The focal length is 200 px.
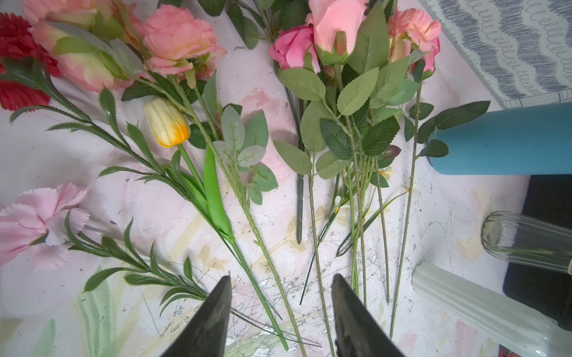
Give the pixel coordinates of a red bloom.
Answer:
(23, 43)

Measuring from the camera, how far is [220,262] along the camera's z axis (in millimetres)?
240

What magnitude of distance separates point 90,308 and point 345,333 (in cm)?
25.0

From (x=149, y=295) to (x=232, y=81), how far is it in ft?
0.78

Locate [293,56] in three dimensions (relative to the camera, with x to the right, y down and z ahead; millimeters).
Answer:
(12, -112, 204)

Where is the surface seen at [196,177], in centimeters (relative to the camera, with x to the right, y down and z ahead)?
(-8.9, 0.3, 20.8)

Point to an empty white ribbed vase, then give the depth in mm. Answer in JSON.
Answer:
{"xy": [479, 308], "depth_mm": 283}

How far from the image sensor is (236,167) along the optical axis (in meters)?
0.20

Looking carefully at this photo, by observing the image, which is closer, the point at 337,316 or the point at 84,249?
the point at 337,316

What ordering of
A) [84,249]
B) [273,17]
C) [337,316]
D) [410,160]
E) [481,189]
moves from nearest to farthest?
[337,316], [84,249], [273,17], [410,160], [481,189]

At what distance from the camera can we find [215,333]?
0.240ft

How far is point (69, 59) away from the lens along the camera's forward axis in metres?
0.15

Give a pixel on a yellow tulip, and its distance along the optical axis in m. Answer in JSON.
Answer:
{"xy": [167, 124], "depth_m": 0.184}

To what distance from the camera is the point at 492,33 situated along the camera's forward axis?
0.38 meters

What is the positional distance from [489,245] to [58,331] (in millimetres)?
718

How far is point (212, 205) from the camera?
0.22 metres

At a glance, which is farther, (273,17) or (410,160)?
(410,160)

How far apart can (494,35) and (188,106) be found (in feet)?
1.82

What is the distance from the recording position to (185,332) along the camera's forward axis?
6.4cm

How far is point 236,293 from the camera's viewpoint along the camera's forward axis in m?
0.25
